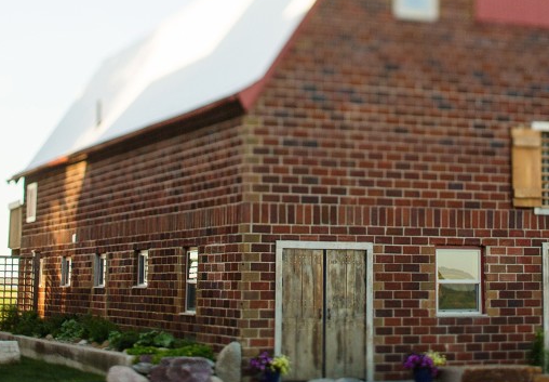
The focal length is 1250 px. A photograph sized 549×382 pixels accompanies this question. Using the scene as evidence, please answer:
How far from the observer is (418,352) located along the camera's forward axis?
646 inches

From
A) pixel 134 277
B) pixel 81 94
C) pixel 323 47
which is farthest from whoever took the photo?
pixel 81 94

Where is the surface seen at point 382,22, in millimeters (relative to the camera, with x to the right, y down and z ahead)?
(1428, -2239, 16453)

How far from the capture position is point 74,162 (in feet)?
75.9

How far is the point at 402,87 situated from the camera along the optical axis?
16571 millimetres

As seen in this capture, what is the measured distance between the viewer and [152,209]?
63.0ft

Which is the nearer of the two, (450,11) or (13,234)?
(450,11)

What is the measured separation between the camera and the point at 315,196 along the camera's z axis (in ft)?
52.9

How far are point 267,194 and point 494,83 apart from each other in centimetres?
363

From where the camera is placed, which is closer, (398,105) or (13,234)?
(398,105)

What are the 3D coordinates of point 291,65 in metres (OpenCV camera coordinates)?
(0.22, -1.63, 16.14)

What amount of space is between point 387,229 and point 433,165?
1123 millimetres

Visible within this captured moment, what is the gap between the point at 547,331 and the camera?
17.1 m

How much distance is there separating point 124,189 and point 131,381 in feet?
18.7

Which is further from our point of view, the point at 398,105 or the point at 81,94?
the point at 81,94

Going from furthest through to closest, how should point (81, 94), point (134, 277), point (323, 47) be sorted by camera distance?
point (81, 94) → point (134, 277) → point (323, 47)

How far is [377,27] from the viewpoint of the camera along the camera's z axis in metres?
16.4

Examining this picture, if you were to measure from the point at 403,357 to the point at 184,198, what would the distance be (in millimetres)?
3968

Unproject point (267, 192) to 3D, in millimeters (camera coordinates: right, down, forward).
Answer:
(-88, 13, 15968)

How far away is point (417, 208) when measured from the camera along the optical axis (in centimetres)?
1655

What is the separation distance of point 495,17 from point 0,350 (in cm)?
924

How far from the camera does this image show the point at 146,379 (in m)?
15.5

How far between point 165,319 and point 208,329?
184 cm
